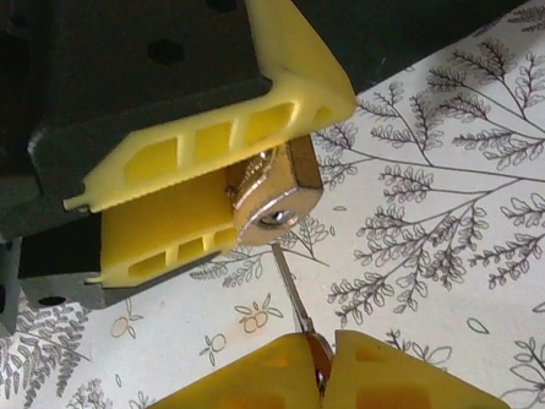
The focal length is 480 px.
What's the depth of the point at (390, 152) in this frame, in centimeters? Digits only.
16
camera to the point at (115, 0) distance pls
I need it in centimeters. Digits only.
8
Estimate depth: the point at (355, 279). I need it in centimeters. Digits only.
14
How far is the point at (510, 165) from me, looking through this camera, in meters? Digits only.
0.13
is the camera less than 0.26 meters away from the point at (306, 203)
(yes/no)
Yes.
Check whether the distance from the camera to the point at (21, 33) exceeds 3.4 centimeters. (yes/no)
Yes.
